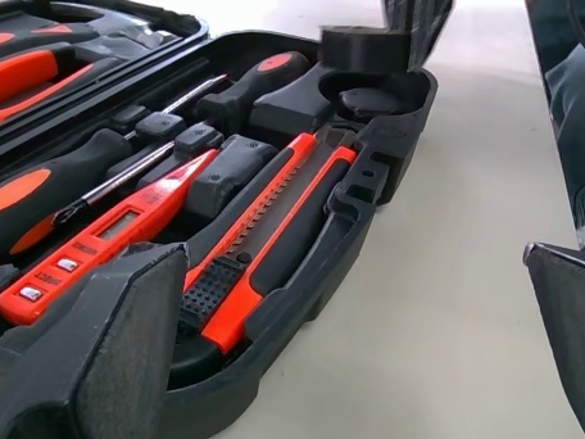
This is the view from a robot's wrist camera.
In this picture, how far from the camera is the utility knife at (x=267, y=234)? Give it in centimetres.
about 17.6 centimetres
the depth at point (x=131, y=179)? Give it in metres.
about 0.203 metres
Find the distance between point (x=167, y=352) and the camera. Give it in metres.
about 0.092 metres
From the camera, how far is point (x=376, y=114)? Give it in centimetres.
about 24.9 centimetres
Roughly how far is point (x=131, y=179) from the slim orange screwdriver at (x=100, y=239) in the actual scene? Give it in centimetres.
about 4.2 centimetres
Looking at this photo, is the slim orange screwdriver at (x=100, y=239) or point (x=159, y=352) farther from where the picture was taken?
the slim orange screwdriver at (x=100, y=239)
